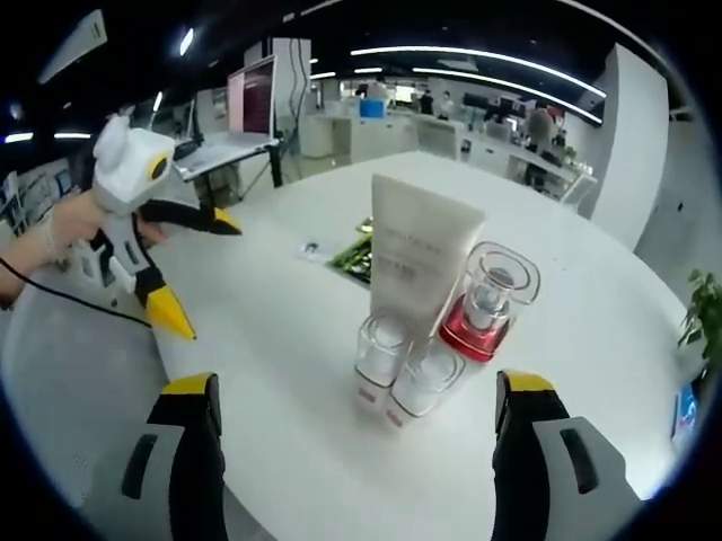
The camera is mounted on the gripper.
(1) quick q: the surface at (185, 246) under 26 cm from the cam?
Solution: No
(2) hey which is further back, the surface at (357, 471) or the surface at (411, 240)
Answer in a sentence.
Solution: Of the surface at (357, 471) and the surface at (411, 240), the more remote from the camera is the surface at (357, 471).
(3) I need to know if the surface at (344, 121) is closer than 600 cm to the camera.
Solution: Yes
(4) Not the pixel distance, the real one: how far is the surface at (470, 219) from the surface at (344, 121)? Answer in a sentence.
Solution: Going straight from the surface at (470, 219) to the surface at (344, 121) covers 359.7 cm.
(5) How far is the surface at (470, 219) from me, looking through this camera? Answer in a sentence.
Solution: The camera sees the surface at (470, 219) at a depth of 9.6 cm.
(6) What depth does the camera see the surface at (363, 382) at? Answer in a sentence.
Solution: From the viewpoint of this photo, the surface at (363, 382) is 14.9 cm away.
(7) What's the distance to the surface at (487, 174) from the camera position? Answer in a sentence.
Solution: From the viewpoint of this photo, the surface at (487, 174) is 84.3 cm away.
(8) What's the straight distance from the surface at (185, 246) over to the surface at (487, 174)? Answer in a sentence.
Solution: The vector from the surface at (185, 246) to the surface at (487, 174) has a length of 106.9 cm.
